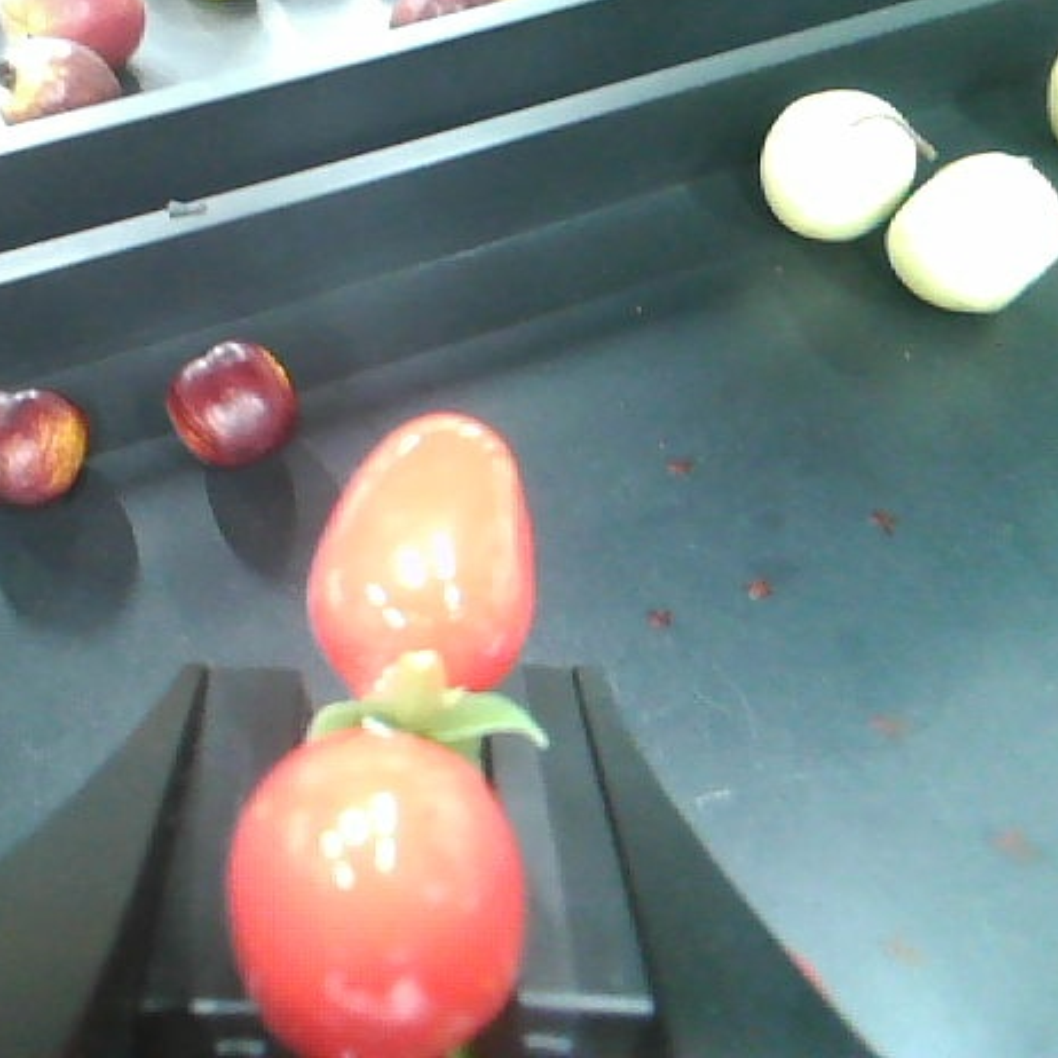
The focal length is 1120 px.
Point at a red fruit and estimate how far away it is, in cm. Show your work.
Pixel: (376, 880)
Opposite edges: (227, 893), (523, 893)
Span in pixels = 523 − 227 = 296 px
Physical span ≈ 2.2 cm
Depth = focal length × physical span / span in pixels = 1120 × 2.2 / 296 = 8.3 cm
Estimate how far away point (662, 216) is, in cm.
70.3
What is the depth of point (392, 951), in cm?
7.8
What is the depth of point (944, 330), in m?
0.618
